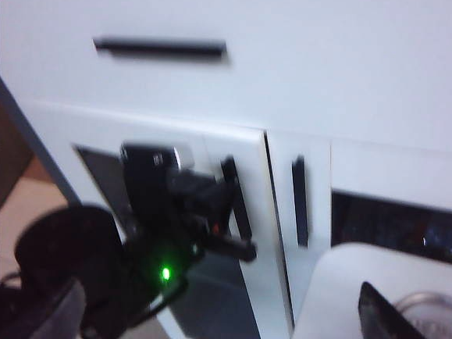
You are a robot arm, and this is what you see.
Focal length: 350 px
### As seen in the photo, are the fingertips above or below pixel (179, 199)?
below

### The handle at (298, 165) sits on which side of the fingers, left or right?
right

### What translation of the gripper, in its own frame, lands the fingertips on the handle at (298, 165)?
right: 2.1 inches, down: 5.0 inches, forward: 9.8 inches

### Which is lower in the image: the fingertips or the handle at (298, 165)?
the fingertips

